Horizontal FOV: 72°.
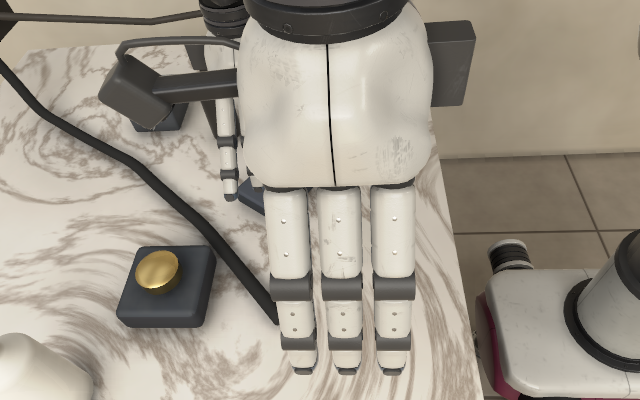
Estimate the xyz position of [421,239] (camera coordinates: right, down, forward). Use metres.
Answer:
(0.148, 0.058, 0.639)

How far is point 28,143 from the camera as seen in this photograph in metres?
0.859

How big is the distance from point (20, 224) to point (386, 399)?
64.6 cm

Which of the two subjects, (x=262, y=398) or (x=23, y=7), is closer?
(x=262, y=398)

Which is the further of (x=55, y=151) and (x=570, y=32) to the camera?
(x=570, y=32)

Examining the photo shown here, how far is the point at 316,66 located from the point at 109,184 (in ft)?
2.381

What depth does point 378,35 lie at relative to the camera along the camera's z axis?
0.144 m

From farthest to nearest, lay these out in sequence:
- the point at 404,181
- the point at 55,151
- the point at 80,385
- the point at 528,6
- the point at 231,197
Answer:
the point at 528,6 → the point at 55,151 → the point at 80,385 → the point at 231,197 → the point at 404,181

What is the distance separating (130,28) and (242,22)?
1.323m

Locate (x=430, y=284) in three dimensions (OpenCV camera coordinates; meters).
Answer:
(0.150, 0.115, 0.593)

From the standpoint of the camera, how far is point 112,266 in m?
0.659

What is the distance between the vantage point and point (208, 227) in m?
0.665

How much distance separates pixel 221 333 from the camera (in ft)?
1.890

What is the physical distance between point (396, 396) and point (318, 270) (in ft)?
0.637

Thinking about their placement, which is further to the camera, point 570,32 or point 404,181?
point 570,32

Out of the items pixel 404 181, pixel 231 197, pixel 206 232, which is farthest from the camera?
pixel 206 232

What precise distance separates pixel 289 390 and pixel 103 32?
1472 millimetres

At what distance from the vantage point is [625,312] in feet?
2.416

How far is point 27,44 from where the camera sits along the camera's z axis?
5.148 ft

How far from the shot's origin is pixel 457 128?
1.803 m

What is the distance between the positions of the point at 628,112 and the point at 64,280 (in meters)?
1.960

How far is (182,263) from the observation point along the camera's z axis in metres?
0.597

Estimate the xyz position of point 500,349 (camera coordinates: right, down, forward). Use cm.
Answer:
(36.7, 30.4, 88.8)
